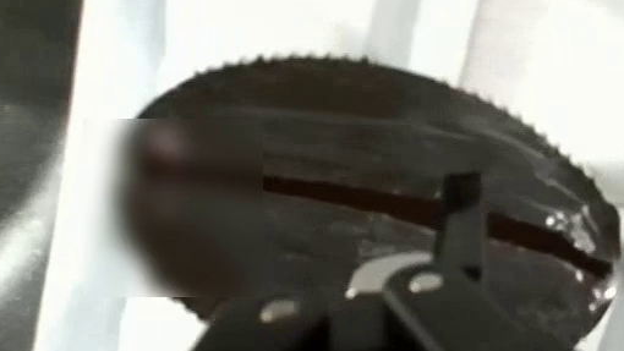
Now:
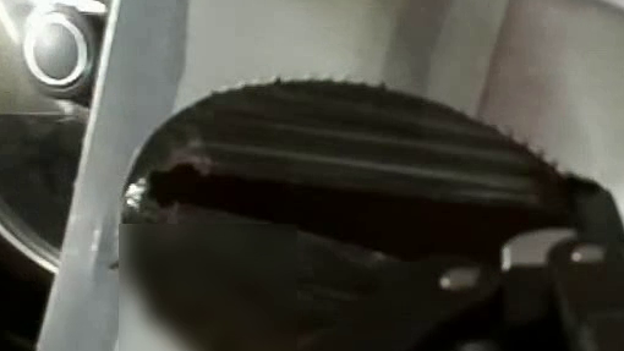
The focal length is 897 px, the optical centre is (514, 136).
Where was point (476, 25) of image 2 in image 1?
moved
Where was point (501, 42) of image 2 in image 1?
moved
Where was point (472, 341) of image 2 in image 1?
on the gripper
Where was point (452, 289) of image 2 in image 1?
on the gripper
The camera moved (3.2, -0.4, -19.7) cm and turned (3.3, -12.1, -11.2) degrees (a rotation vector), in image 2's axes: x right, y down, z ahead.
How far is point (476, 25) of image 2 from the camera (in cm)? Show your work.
Same point in image 1: it moved, so can't triangulate
Depth by eye ~ 17.5 cm
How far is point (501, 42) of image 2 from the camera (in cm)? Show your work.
Same point in image 1: it moved, so can't triangulate
Depth by eye ~ 17.5 cm
